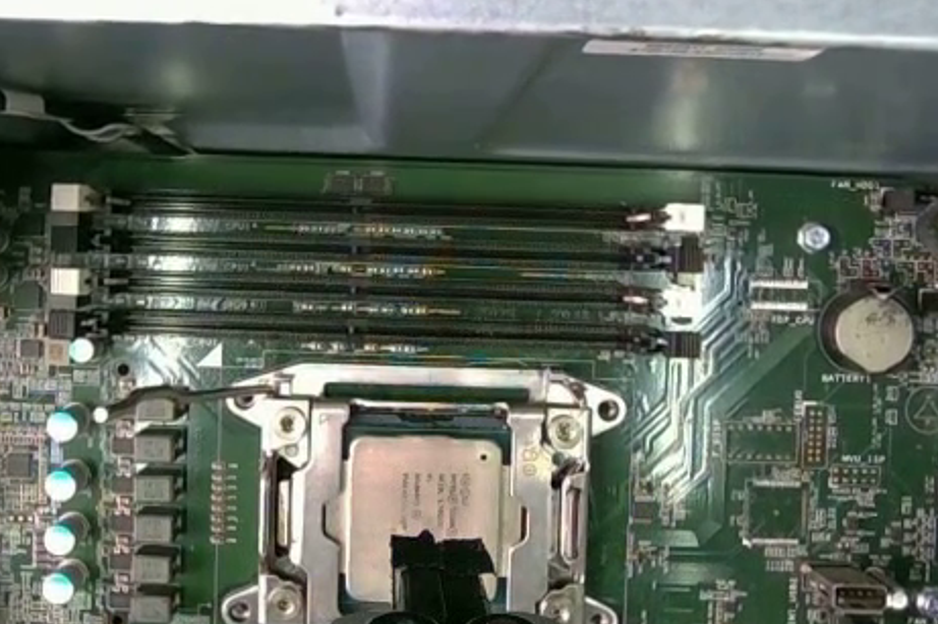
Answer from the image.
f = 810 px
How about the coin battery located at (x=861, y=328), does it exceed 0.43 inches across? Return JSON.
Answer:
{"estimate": true}
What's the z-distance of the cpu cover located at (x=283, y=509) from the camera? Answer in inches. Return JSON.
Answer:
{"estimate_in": 8.1}
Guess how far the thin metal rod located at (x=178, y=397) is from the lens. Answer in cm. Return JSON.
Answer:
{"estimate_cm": 20.4}
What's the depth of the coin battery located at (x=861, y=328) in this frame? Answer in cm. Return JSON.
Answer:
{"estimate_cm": 20.3}
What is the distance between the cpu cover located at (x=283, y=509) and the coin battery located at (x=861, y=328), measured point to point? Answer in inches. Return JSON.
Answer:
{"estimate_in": 6.1}
